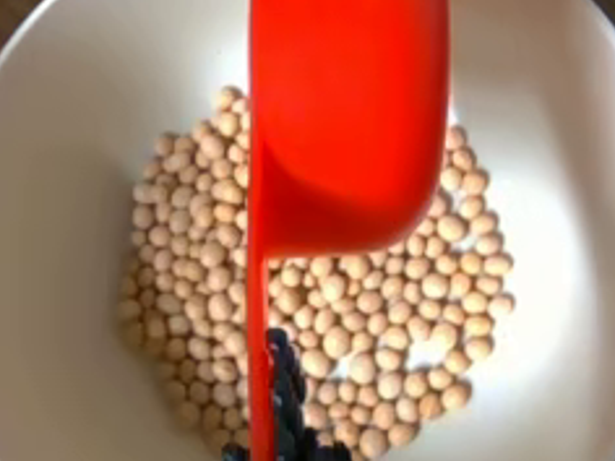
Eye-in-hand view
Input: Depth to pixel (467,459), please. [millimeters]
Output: 211 millimeters or so.
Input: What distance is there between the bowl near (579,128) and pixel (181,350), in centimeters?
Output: It's about 12.3 centimeters.
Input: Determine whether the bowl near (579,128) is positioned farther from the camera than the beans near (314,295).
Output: no
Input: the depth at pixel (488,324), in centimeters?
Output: I'd say 23.4 centimeters.
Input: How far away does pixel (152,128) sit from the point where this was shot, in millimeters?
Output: About 253 millimeters.
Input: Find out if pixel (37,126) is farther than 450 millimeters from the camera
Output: no
